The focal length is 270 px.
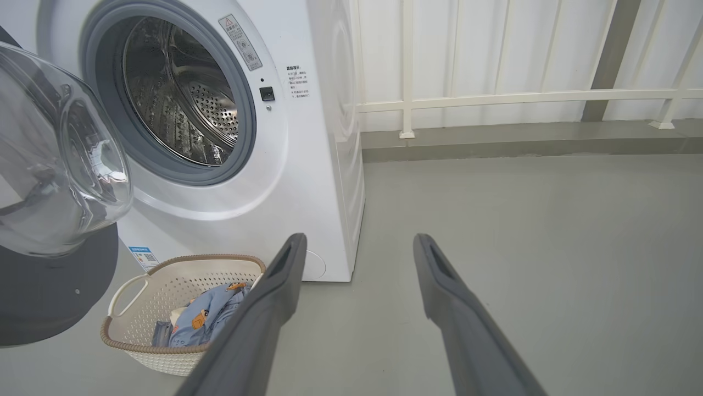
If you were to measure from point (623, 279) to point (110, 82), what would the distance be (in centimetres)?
111.3

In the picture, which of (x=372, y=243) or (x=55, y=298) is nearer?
(x=55, y=298)

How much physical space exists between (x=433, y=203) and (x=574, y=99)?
0.776 m

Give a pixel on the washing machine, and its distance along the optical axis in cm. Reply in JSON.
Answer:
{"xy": [308, 164], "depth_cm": 47.9}

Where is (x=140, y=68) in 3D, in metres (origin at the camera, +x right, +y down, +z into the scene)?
(-0.434, -0.265, 0.540)

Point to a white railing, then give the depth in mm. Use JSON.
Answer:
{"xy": [494, 99], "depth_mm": 1144}

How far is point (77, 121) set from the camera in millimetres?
348

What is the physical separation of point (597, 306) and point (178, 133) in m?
0.965

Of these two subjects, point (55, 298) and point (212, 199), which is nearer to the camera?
point (55, 298)

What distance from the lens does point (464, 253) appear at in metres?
0.696

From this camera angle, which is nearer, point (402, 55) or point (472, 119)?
point (402, 55)

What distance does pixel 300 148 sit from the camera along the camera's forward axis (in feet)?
1.527

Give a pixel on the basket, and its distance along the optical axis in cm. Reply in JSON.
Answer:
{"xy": [159, 360], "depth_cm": 42.4}

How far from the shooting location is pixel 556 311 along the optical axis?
525 millimetres

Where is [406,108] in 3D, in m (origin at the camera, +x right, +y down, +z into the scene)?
(0.251, -0.396, 1.213)

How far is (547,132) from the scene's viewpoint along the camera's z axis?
1.173 metres

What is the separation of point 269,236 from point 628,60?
146.9 cm

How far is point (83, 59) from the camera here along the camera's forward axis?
43.7 centimetres

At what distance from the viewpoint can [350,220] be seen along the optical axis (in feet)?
2.054

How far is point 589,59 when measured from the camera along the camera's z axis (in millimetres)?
1030
